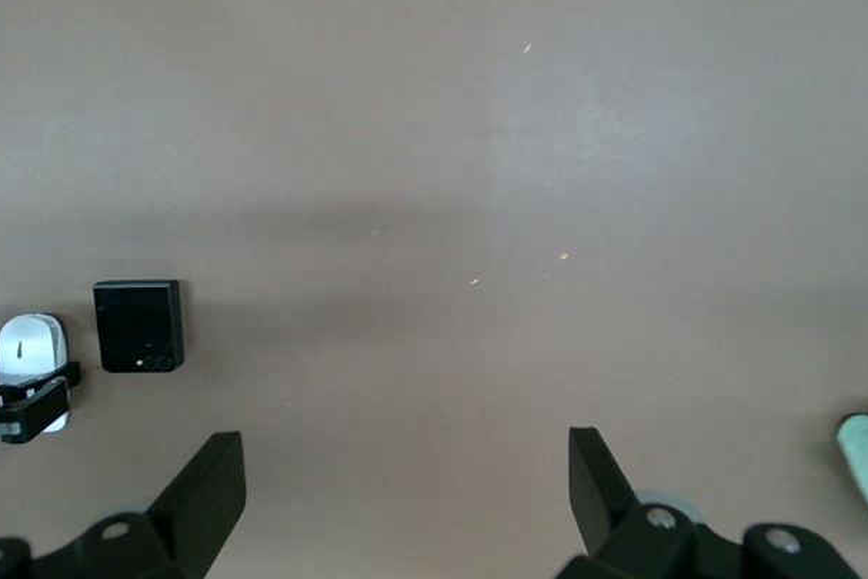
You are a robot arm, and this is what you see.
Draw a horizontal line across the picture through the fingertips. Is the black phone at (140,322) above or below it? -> Above.
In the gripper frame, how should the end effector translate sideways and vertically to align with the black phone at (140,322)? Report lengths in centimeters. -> 25.8 centimeters to the left / 5.4 centimeters down.
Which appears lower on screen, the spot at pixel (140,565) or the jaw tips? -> The spot at pixel (140,565).
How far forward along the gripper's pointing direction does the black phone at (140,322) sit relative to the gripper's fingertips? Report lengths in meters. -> Roughly 0.328 meters.
